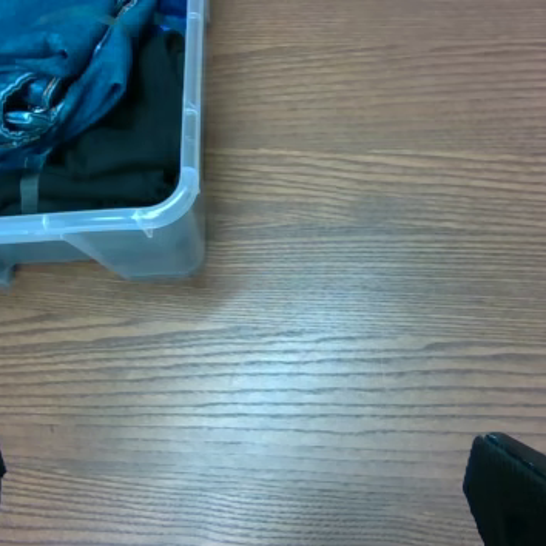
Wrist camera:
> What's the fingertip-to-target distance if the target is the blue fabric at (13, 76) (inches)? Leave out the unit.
12.2
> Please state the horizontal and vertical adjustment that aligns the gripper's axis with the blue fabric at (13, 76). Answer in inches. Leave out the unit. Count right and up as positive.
[-5.6, 2.2]
